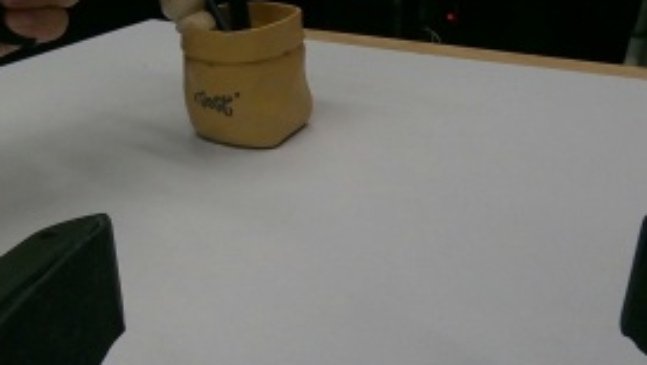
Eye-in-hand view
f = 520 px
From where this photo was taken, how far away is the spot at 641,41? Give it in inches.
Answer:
That's 58.0 inches.
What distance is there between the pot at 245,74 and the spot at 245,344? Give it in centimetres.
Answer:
Around 17.4 centimetres.
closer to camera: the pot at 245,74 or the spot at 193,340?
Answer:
It's the spot at 193,340.
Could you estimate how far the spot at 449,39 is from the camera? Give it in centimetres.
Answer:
203.2 centimetres from the camera.
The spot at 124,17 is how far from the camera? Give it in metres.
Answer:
I'd estimate 1.396 metres.
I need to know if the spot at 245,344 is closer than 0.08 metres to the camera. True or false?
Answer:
false
